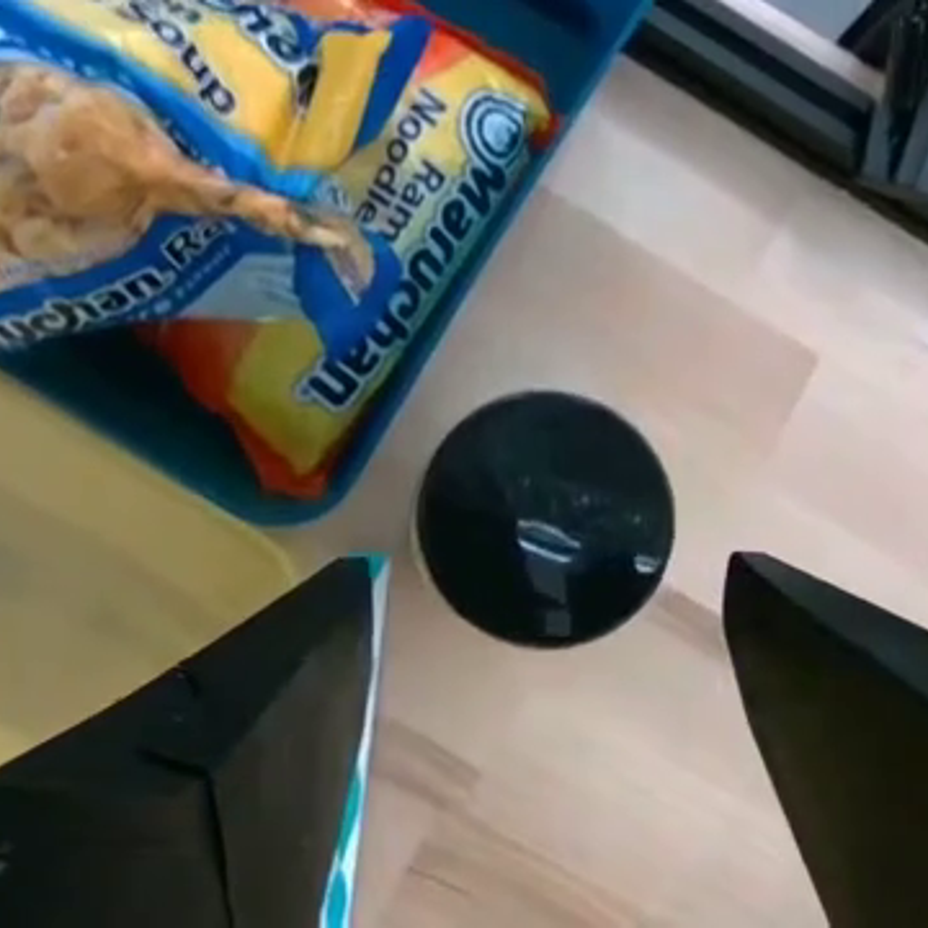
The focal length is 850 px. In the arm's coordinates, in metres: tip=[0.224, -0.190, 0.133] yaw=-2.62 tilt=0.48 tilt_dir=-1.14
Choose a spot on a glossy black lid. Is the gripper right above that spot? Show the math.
Glossy black lid: pixel (547, 506)
Going straight down, the gripper lands at: (540, 599)
Gap right in the image ≈ 0.002 m
Gap up in the image ≈ 0.016 m
Image right, in the arm's axes = (cos(yaw), sin(yaw)) = (cos(-2.62), sin(-2.62)) = (-0.867, -0.498)
Image up, in the arm's axes = (-sin(yaw), cos(yaw)) = (0.498, -0.867)
Move = gap right × image right + gap up × image up = 0.002 × (-0.867, -0.498) + 0.016 × (0.498, -0.867) = (0.006, -0.015) m
Target = tip + move = (0.224, -0.190) + (0.006, -0.015) = (0.230, -0.205) m
Length of the move = √(0.006² + (-0.015)²) = 0.016 m
Lined up (within 0.02 m)? 0.016 < 0.02, so yes
